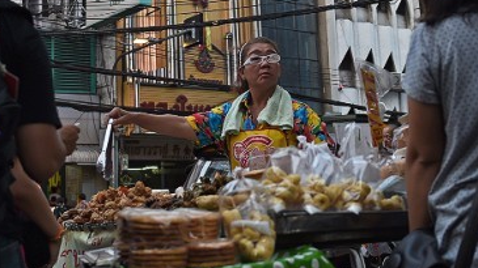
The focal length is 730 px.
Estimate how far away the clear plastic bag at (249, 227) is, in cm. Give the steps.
Edges: (240, 203), (266, 260)
Actual size ~ 20.6 cm
Apparent size = sqrt((266 - 240)**2 + (260 - 203)**2) = 63 px
Depth = focal length * actual size / apparent size = 730 * 20.6 / 63 = 238.7 cm
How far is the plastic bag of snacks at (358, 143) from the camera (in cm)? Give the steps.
Edges: (338, 150), (377, 150)
Actual size ~ 19.8 cm
Apparent size = 377 - 338 = 39 px
Depth = focal length * actual size / apparent size = 730 * 19.8 / 39 = 370.6 cm
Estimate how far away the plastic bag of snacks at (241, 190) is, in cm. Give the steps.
Edges: (217, 199), (265, 169)
Actual size ~ 21.0 cm
Apparent size = sqrt((265 - 217)**2 + (199 - 169)**2) = 57 px
Depth = focal length * actual size / apparent size = 730 * 21.0 / 57 = 268.9 cm
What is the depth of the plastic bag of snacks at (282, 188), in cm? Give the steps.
Edges: (275, 167), (275, 208)
Actual size ~ 15.4 cm
Apparent size = 208 - 167 = 41 px
Depth = focal length * actual size / apparent size = 730 * 15.4 / 41 = 274.2 cm
